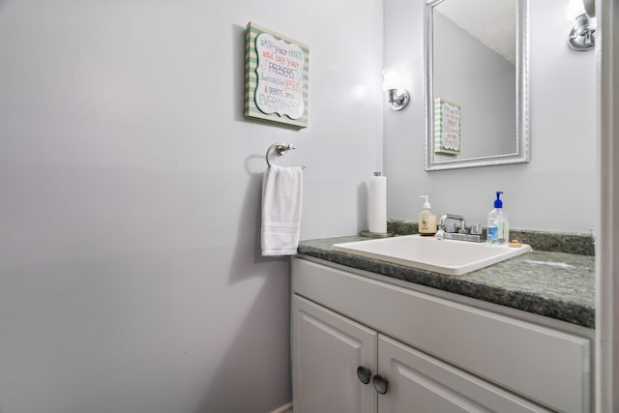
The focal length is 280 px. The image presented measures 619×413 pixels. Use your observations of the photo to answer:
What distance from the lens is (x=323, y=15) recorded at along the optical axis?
131 cm

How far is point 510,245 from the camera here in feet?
3.33

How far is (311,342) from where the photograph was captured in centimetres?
107

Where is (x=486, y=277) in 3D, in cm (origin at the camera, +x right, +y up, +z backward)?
(42, -17, -66)

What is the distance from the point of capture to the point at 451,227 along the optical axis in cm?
119

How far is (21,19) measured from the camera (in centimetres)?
74

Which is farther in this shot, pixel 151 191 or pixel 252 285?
pixel 252 285

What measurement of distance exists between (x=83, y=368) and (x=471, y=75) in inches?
70.4

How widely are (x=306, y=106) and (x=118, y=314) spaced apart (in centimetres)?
103

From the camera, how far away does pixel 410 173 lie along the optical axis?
1443 millimetres

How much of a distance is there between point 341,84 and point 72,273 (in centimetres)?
129

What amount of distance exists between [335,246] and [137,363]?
0.75 meters

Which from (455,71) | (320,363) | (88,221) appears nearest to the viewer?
(88,221)

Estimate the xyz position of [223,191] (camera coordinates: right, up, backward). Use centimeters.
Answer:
(-32, 6, -105)

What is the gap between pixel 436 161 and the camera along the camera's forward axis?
1.34m

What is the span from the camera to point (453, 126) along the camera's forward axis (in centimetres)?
129

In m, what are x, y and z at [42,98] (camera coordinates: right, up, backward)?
(-0.73, 0.30, -0.76)

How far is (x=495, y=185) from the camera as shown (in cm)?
115

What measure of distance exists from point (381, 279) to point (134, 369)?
84 centimetres

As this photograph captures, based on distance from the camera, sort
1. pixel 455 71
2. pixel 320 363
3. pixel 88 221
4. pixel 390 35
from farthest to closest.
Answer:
1. pixel 390 35
2. pixel 455 71
3. pixel 320 363
4. pixel 88 221

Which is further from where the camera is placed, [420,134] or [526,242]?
[420,134]

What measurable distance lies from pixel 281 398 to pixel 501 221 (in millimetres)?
1151

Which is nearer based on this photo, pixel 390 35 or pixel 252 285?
pixel 252 285
